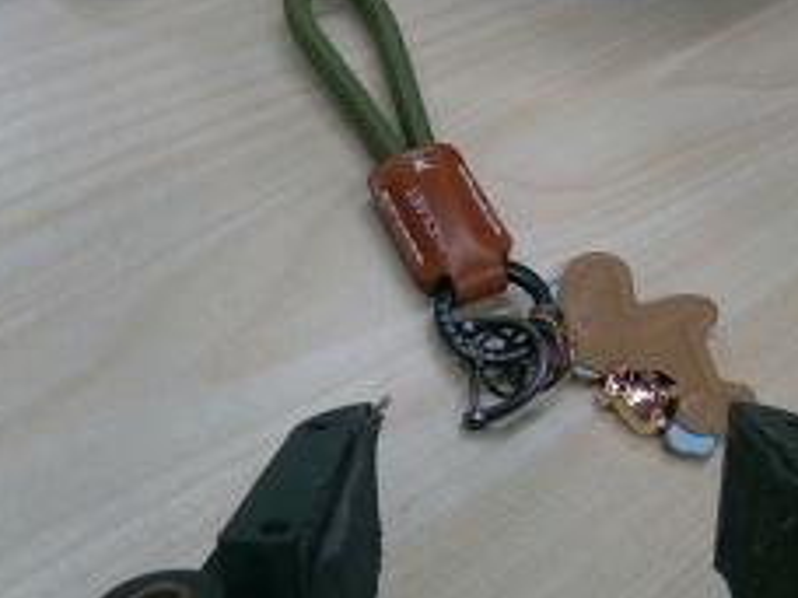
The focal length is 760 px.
| est. length of the brown tag at (449, 236) | 0.039 metres |
| estimated width of the small copper-coloured charm at (635, 393) | 0.018 metres |
| true width of the brown tag at (449, 236) | 0.025 metres |
